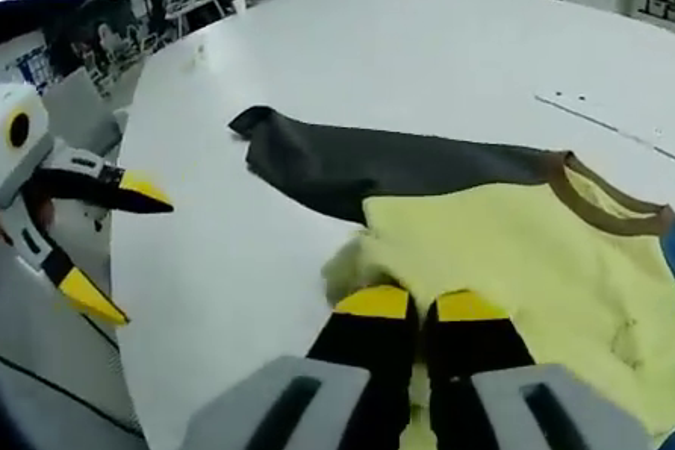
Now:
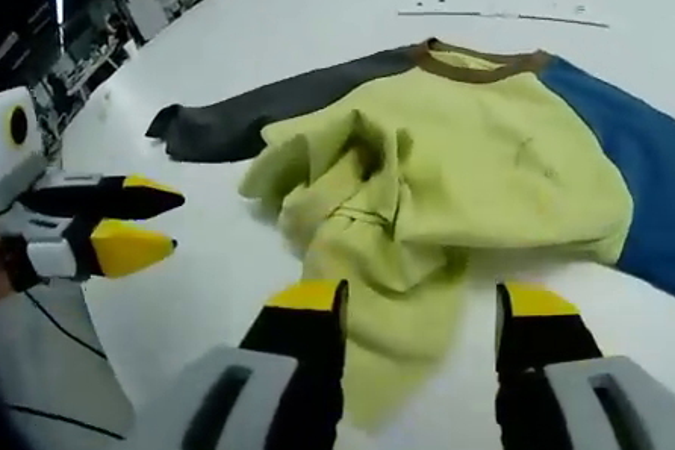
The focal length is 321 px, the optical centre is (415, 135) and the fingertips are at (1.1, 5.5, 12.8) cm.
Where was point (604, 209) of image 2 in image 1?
[663, 411]
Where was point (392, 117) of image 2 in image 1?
[508, 242]
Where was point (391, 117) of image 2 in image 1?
[507, 242]
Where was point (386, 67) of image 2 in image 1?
[515, 170]
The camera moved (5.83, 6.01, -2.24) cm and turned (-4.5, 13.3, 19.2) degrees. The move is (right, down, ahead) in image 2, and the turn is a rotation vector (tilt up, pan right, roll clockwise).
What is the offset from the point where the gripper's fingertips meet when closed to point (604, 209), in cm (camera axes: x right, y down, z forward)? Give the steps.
Same point in image 1: (663, 411)
Lens distortion: too large to triangulate
Depth by eye ≈ 16.1 cm
Right of the camera ≈ 11.1 cm
Down from the camera ≈ 4.4 cm
From the fingertips = (right, down, depth) − fingertips = (11.1, 4.4, 16.1) − (1.1, 5.5, 12.8) = (10.0, -1.1, 3.3) cm
Would closing now pinch that exact spot? no
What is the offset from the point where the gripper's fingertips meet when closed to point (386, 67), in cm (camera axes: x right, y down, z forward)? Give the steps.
Same point in image 1: (515, 170)
Lens distortion: small
Without the rotation = (515, 170) rotated by (4.5, -13.3, -19.2) degrees = (440, 123)
Disparity in y = 123 − 67 = 56 px
Pixels from centre = 123 − 135 = -12 px
Depth = (focal length × move down − pixels from centre × move ahead) ÷ disparity = (321 × 6.01 − (-12) × (-2.24)) ÷ 56 = (1929.21 − 26.88) ÷ 56 = 1902.33 ÷ 56 = 34.0 cm
Right of the camera = (x − centre x) × depth ÷ focal length = (386 − 415) × 34.0 ÷ 321 = -3.1 cm
Down from the camera = (y − centre y) × depth ÷ focal length = (67 − 135) × 34.0 ÷ 321 = -7.2 cm
From the fingertips = (right, down, depth) − fingertips = (-3.1, -7.2, 34.0) − (1.1, 5.5, 12.8) = (-4.2, -12.7, 21.2) cm
Would closing now pinch that exact spot? no
